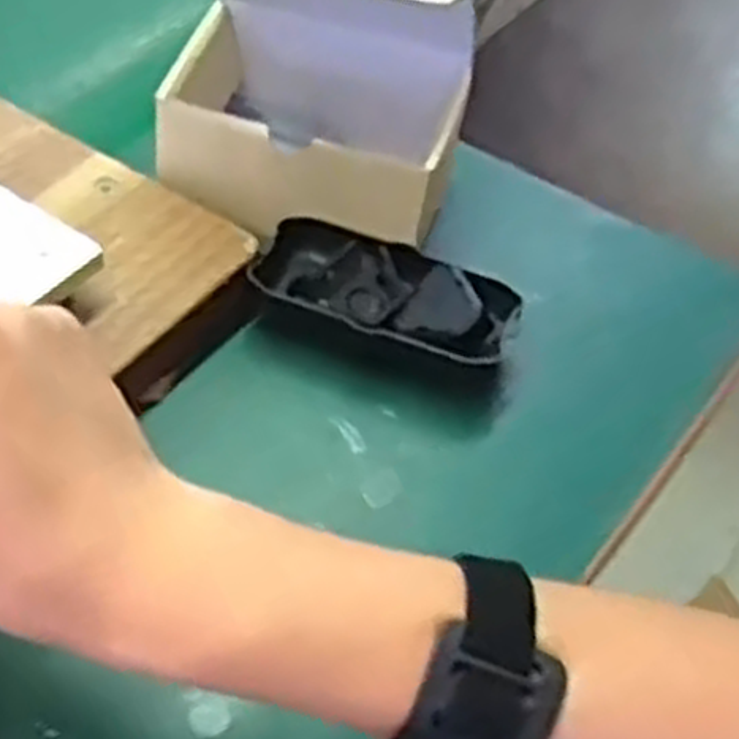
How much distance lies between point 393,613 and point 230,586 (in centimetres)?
4.4

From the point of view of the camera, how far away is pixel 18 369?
0.32m

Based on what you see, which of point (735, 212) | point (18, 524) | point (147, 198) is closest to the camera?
point (18, 524)

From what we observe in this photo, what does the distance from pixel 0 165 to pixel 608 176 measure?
83.8 cm

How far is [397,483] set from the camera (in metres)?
0.48

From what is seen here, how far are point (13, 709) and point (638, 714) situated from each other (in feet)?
0.67

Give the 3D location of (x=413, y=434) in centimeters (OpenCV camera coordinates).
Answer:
(1.8, 2.7, 50.1)

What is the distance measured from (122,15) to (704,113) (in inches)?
22.97

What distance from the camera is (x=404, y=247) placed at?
0.53 metres

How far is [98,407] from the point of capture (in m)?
0.34

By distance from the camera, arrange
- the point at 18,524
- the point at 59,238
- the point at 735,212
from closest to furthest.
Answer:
1. the point at 18,524
2. the point at 59,238
3. the point at 735,212

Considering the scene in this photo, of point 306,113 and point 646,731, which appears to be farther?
point 306,113

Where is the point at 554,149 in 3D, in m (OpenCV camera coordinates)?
(0.181, -0.215, 1.257)

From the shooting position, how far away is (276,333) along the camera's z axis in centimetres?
52.6

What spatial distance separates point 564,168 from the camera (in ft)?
4.18

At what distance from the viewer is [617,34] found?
1.24 metres

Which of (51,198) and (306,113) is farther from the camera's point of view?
(306,113)

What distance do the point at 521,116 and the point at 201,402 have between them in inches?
31.71

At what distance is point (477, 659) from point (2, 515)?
13.0 centimetres

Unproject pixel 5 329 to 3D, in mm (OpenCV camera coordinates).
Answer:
(-98, -11, 325)

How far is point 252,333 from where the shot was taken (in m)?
0.53

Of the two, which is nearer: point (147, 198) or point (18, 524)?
point (18, 524)

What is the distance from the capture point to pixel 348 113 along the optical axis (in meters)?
0.59
